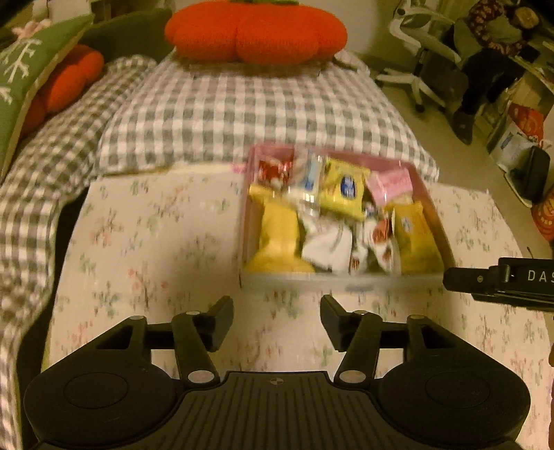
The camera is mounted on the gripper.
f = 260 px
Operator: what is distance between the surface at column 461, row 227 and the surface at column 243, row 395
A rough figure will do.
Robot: approximately 18 in
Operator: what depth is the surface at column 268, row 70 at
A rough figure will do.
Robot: approximately 16 in
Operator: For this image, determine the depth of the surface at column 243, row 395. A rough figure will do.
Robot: approximately 2 in
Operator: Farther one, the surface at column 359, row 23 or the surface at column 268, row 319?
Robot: the surface at column 359, row 23
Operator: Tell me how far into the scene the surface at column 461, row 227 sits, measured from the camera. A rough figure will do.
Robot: approximately 14 in
